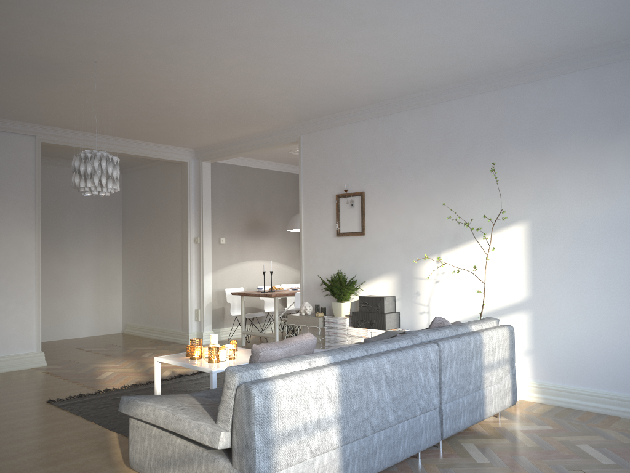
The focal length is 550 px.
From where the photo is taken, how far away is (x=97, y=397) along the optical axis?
4819 millimetres

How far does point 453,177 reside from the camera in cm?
508

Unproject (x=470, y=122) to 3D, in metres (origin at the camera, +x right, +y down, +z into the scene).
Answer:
(1.41, -1.12, 4.97)

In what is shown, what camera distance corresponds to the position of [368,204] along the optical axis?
577cm

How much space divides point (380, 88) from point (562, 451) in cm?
335

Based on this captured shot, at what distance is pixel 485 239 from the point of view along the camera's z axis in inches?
191

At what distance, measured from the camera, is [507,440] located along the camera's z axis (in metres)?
3.58

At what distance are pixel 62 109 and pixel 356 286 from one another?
3595mm

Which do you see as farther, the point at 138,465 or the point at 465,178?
the point at 465,178

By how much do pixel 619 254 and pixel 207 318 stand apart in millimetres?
5439

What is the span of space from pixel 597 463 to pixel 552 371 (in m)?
1.33

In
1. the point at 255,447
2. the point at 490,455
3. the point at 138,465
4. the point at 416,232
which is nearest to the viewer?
the point at 255,447

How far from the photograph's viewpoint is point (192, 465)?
2.55 m

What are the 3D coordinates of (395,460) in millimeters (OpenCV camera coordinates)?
(438, 1164, 2954)

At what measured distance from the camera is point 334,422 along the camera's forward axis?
8.54ft

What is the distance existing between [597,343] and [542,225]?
1011 millimetres

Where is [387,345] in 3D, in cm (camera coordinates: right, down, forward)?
(42, 57, 312)

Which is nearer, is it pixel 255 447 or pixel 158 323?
pixel 255 447

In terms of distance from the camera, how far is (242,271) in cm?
852

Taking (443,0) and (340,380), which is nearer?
(340,380)

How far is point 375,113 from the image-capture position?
5658mm

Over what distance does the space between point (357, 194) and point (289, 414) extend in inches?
147

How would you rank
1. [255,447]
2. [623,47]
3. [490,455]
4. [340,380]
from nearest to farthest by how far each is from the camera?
[255,447] < [340,380] < [490,455] < [623,47]
